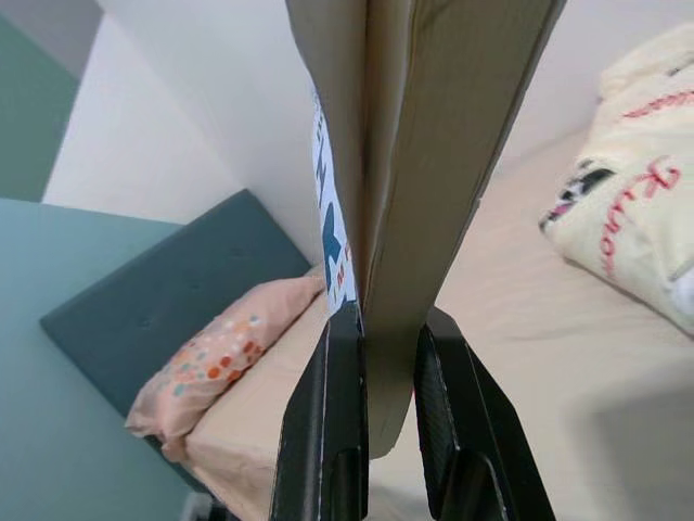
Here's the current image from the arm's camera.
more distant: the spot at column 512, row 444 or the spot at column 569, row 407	the spot at column 569, row 407
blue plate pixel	not visible
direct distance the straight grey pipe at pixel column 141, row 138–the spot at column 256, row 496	not found
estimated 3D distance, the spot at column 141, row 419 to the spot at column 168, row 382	169 mm
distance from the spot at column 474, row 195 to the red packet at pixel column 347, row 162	no red packet in this image
